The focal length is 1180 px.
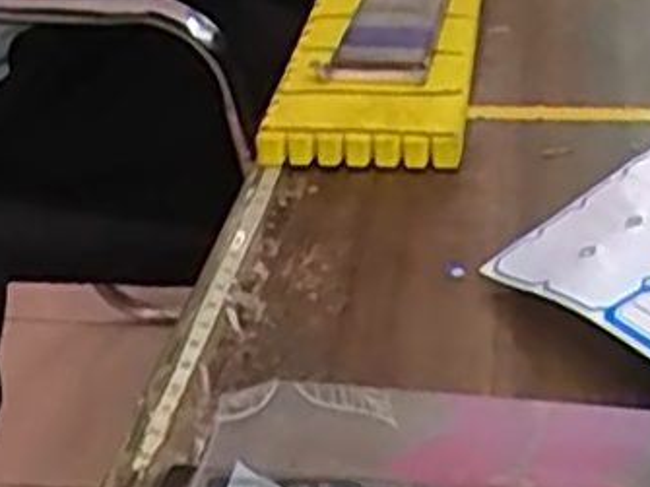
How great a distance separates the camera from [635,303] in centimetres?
33.6

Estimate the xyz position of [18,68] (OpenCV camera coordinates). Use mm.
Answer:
(-225, -128, 859)

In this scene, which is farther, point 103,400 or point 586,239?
point 103,400

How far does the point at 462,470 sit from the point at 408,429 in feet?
0.067

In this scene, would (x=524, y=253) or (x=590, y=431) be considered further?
(x=524, y=253)

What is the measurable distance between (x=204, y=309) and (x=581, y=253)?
0.403 feet

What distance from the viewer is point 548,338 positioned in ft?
1.156

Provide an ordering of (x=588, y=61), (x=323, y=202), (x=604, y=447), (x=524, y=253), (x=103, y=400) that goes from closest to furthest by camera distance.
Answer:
1. (x=604, y=447)
2. (x=524, y=253)
3. (x=323, y=202)
4. (x=588, y=61)
5. (x=103, y=400)

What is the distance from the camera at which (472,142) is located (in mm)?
484

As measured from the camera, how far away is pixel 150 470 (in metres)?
0.322

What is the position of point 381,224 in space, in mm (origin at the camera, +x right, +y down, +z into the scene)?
(21, -7, 432)

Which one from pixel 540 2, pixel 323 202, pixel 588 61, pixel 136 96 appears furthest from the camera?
pixel 136 96

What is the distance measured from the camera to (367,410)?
12.91 inches

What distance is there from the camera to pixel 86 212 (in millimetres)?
904

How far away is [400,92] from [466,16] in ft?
0.308

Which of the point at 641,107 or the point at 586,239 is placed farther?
the point at 641,107

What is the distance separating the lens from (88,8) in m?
0.795

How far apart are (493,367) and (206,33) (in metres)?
0.472

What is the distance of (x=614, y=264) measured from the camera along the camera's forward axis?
0.354 metres

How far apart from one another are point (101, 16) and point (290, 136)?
0.377 metres

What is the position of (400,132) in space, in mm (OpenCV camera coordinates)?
(29, -43, 456)

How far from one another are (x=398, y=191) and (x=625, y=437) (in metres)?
0.163

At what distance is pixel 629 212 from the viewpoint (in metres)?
0.378
